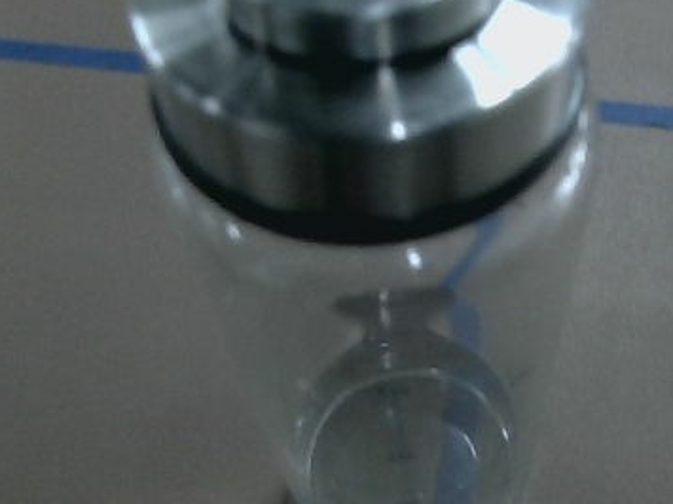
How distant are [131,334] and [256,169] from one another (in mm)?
175

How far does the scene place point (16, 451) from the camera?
0.25 m

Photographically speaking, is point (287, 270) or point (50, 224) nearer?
point (287, 270)

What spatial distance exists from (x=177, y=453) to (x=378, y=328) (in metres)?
0.11

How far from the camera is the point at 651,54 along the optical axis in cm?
31.2

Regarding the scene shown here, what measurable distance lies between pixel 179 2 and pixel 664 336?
192mm

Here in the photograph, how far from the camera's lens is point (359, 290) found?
14.4 centimetres

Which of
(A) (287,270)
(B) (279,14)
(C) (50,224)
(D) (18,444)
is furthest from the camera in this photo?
(C) (50,224)

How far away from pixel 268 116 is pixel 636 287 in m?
0.19

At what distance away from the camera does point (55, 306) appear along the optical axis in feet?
0.90

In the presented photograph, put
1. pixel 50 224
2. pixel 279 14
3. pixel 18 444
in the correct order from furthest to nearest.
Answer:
pixel 50 224, pixel 18 444, pixel 279 14

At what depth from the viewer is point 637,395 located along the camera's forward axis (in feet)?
0.79

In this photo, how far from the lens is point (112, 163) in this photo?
303 mm

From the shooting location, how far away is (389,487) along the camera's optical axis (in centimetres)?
17.6

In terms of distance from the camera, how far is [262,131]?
99 mm

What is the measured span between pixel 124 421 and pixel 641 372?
147 millimetres

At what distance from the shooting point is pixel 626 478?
8.96 inches

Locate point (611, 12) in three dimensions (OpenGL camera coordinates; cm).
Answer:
(10.4, 9.1, -32.6)

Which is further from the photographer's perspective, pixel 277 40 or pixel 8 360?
pixel 8 360

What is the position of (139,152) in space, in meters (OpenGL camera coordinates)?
(-0.065, 0.033, -0.305)

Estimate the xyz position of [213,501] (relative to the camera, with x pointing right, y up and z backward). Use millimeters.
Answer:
(-32, -66, -236)

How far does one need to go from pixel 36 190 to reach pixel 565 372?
179mm
